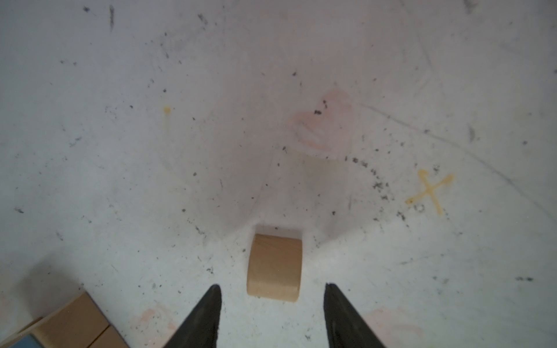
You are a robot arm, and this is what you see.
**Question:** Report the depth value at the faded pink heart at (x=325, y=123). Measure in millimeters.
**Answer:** about 103 millimeters

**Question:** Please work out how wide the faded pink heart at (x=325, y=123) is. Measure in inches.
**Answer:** about 1.3 inches

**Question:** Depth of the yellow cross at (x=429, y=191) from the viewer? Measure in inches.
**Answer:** about 4.2 inches

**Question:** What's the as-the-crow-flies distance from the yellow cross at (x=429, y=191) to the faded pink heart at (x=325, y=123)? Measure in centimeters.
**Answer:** about 6.6 centimeters

